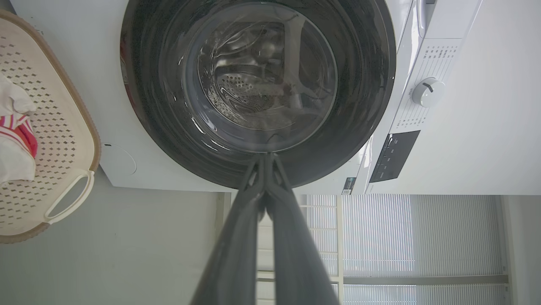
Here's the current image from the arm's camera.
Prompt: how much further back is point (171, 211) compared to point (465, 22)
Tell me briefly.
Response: Looks like 27.1 inches.

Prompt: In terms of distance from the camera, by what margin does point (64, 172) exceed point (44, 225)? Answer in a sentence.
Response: Depth difference is 3.2 inches.

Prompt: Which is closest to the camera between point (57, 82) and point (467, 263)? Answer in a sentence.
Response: That would be point (57, 82).

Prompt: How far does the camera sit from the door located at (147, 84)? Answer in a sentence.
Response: The depth is 15.3 inches.

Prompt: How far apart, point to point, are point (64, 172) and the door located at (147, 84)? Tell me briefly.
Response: Estimated: 9.6 inches.

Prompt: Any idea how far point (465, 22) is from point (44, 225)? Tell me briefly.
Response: Close to 31.3 inches.

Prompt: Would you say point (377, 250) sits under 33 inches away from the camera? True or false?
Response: false

